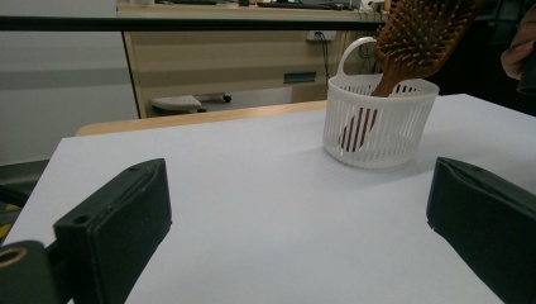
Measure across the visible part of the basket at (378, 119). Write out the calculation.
Real size ≈ 12.5 cm
Edges: (329, 85), (422, 132)
Size in the image = √((422 - 329)² + (132 - 85)²) = 104 px
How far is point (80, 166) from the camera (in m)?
0.317
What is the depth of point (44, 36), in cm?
106.5
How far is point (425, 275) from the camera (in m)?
0.209
